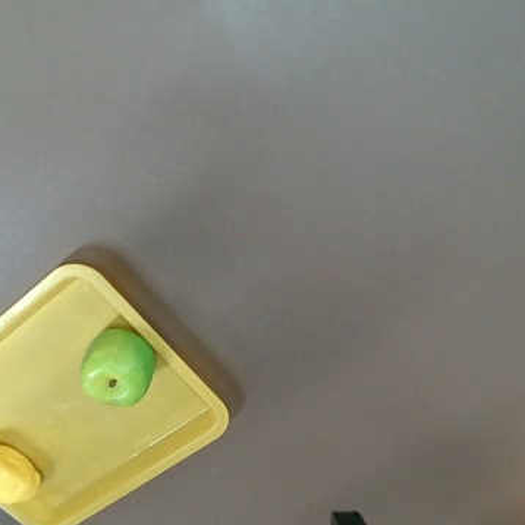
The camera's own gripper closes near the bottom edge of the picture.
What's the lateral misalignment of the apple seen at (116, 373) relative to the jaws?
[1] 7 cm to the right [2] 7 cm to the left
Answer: 2
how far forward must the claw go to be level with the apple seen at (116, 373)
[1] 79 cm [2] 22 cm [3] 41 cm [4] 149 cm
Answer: 3
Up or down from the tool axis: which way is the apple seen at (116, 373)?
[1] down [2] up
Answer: 1
